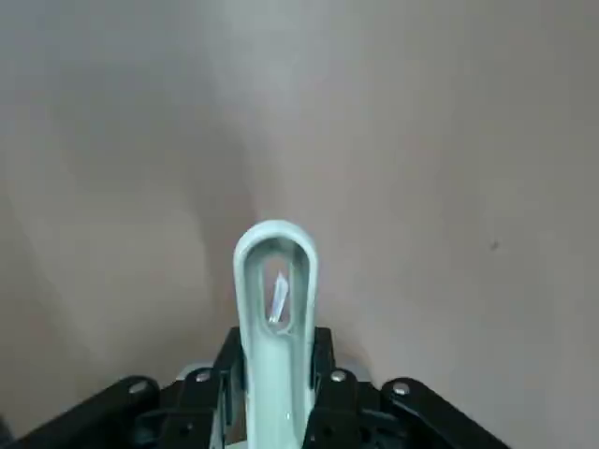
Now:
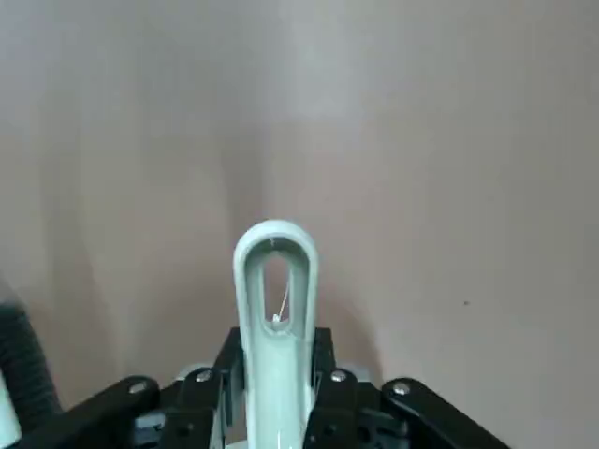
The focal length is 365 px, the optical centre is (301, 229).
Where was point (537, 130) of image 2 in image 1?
[567, 37]
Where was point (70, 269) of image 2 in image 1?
out of view
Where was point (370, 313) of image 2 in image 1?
[390, 268]
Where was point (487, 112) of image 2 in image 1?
[510, 18]
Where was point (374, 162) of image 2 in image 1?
[384, 84]
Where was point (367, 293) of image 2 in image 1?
[385, 244]
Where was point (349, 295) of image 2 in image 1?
[364, 248]
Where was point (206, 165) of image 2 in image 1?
[173, 97]
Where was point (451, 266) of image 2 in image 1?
[478, 204]
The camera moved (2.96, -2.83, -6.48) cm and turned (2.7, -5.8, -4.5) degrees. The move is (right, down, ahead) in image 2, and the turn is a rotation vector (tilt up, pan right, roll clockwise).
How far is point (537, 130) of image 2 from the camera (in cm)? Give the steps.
In image 1: (567, 37)
Lens distortion: small
Corrected for the turn = (567, 37) rotated by (-2.7, 5.8, 4.5) degrees = (636, 67)
Disparity in x = 636 - 537 = 99 px
Pixels from centre = 636 - 301 = 335 px
Depth = (focal length * move right - pixels from centre * move ahead) / disparity = (365 * 2.96 - 335 * (-6.48)) / 99 = (1080.4 - (-2170.8)) / 99 = 3251.2 / 99 = 32.8 cm
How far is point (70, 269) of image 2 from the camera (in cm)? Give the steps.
In image 1: out of view, so can't triangulate
Estimated depth ~ 33.5 cm
